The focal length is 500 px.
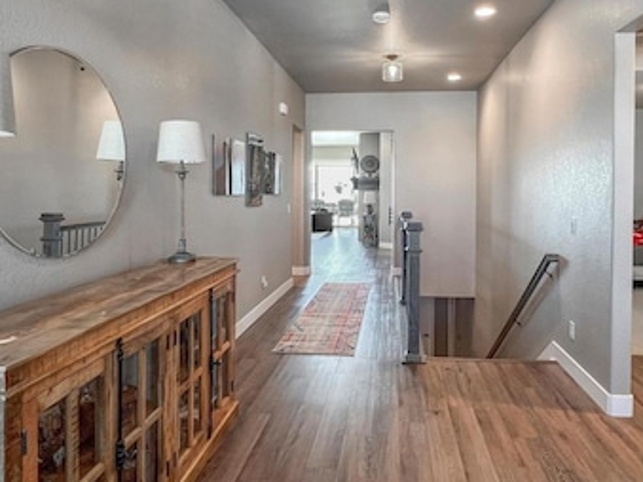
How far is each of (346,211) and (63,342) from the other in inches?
685

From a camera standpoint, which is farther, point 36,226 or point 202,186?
point 202,186

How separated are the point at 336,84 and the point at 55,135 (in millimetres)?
5488

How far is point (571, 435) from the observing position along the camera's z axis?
2746 mm

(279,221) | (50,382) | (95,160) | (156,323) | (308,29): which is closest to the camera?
(50,382)

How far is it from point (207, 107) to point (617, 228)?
295 cm

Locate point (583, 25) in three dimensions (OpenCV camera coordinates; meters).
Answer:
(1.81, -1.49, 3.26)

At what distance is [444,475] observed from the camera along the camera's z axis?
2383mm

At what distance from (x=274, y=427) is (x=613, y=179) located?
2.46m

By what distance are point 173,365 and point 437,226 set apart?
612 cm

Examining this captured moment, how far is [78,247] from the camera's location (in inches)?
88.4

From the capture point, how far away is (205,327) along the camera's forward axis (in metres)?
2.47

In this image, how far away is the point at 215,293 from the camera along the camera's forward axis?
2614mm

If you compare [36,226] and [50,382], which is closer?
[50,382]

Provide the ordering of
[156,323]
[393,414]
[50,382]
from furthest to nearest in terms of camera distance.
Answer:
[393,414] > [156,323] > [50,382]

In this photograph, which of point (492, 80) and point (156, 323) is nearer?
point (156, 323)

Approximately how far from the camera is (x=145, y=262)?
2884 mm

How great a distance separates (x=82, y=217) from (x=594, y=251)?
9.73 ft

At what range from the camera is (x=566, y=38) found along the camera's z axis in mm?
3586

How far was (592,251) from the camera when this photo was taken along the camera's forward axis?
10.4ft

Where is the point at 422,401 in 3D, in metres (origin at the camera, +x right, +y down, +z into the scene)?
(0.65, 1.01, 3.19)

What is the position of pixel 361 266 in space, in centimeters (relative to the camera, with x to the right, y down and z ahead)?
(72, 42, 865)

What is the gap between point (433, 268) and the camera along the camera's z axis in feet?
25.5
